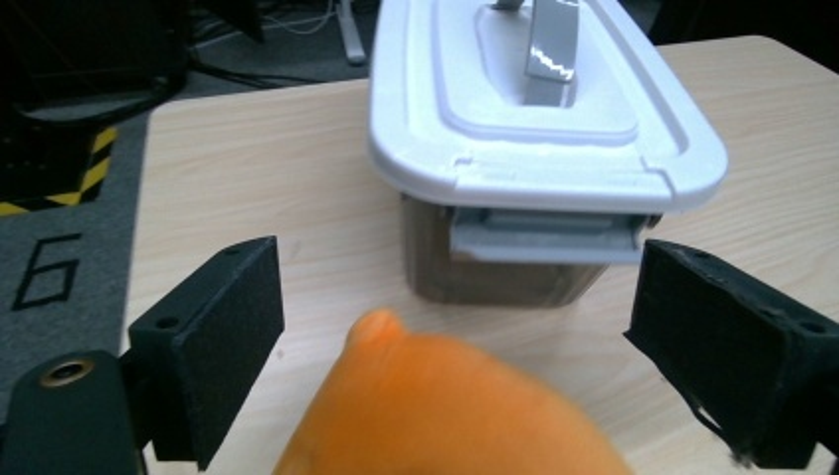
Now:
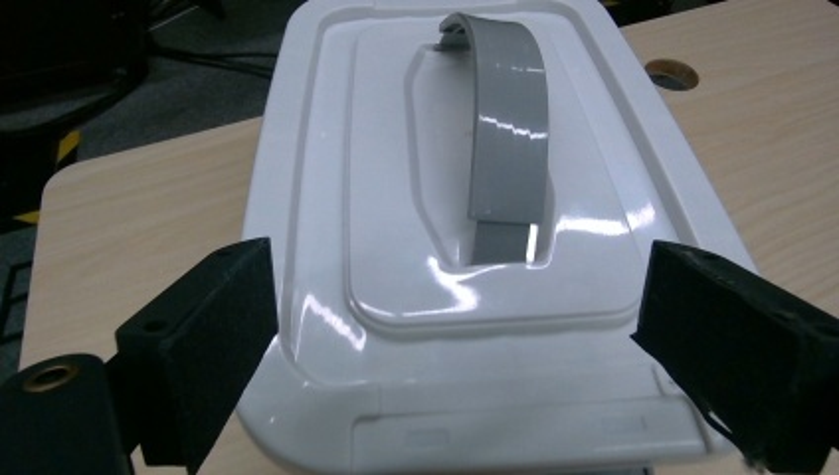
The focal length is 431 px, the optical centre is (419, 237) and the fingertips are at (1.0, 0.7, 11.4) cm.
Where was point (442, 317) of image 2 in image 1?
[507, 125]
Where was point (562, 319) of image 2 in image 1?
[584, 135]
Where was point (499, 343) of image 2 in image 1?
[543, 146]
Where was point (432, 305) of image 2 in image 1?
[500, 120]
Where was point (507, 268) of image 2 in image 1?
[547, 108]
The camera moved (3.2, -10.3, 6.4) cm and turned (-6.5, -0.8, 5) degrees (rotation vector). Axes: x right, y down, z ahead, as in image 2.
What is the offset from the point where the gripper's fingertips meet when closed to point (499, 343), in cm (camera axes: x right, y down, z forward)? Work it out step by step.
In image 1: (543, 146)
Lens distortion: small
Without the rotation = (543, 146) rotated by (6.5, 0.8, -5) degrees = (543, 82)
Disparity in y = 82 - 343 = -261 px
Pixels from centre = 82 - 237 = -155 px
Depth = (focal length * move down - pixels from centre * move ahead) / disparity = (431 * (-10.3) - (-155) * 6.4) / (-261) = (-4439.3 - (-992)) / (-261) = -3447.3 / (-261) = 13.2 cm
Right of the camera = (x - centre x) * depth / focal length = (499 - 419) * 13.2 / 431 = 2.5 cm
Down from the camera = (y - centre y) * depth / focal length = (343 - 237) * 13.2 / 431 = 3.2 cm
Offset = (right, down, depth) - fingertips = (2.5, 3.2, 13.2) - (1.0, 0.7, 11.4) = (1.5, 2.5, 1.8) cm
Between the fingers? no
